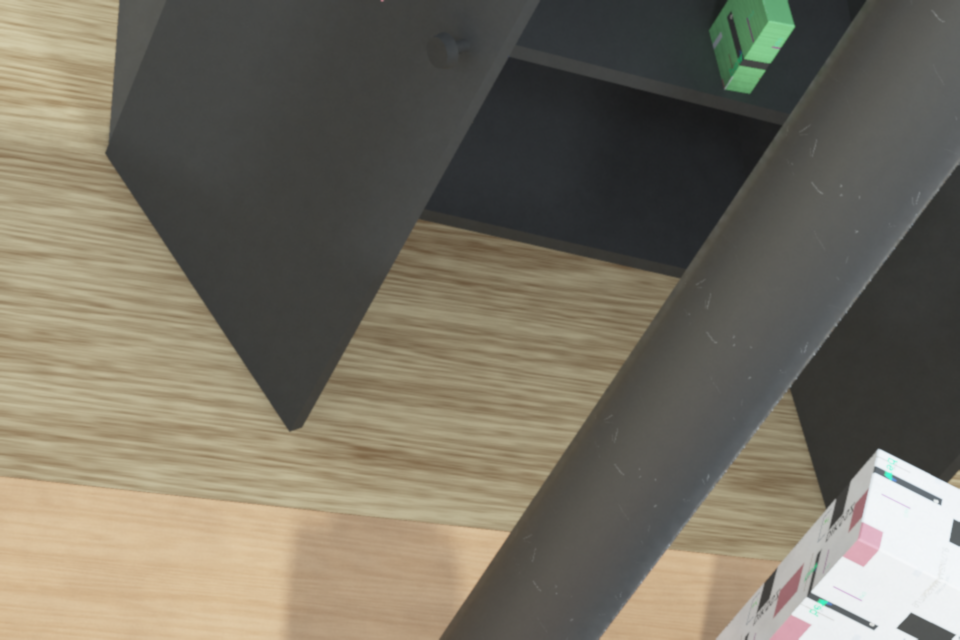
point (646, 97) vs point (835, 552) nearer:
point (835, 552)
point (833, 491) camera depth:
7.8 feet
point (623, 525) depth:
3.3 feet
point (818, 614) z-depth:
4.3 feet
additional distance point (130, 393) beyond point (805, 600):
2.9 feet
